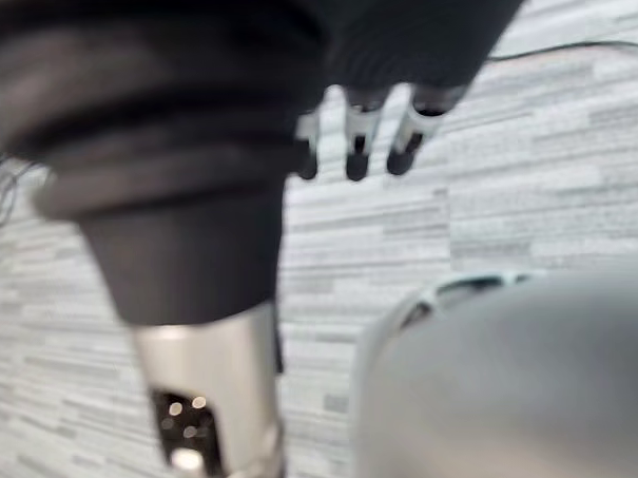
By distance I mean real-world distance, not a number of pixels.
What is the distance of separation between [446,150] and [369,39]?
0.656 metres

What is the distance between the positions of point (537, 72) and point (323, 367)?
2.304ft

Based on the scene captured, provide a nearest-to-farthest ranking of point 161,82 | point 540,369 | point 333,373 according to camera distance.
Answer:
point 161,82 < point 540,369 < point 333,373

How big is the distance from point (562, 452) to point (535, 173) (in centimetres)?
57.9

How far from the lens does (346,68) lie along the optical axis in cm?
6.9

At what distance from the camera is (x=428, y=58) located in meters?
0.071

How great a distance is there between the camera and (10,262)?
140.2 centimetres

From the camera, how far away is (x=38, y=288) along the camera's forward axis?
3.989ft

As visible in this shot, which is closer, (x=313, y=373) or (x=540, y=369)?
(x=540, y=369)

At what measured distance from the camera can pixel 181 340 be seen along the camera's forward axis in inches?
1.90

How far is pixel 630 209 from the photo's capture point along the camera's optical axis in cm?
49.9

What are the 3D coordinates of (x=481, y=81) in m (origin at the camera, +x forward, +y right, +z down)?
(0.662, 0.327, -0.317)

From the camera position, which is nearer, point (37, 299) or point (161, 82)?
point (161, 82)

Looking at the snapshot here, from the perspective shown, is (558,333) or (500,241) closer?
(558,333)

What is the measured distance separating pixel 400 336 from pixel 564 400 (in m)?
0.084

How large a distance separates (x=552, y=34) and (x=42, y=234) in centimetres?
182.6

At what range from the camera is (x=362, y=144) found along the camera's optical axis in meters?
0.210

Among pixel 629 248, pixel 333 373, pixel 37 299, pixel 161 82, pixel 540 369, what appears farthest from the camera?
pixel 37 299

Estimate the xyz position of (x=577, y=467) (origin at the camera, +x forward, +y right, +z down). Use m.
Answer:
(0.105, 0.087, 0.077)

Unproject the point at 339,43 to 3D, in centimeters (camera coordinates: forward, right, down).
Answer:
(5.8, 0.4, -3.5)

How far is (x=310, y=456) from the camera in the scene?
597 mm

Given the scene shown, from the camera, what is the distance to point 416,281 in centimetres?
60.5

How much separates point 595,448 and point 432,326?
0.255 feet
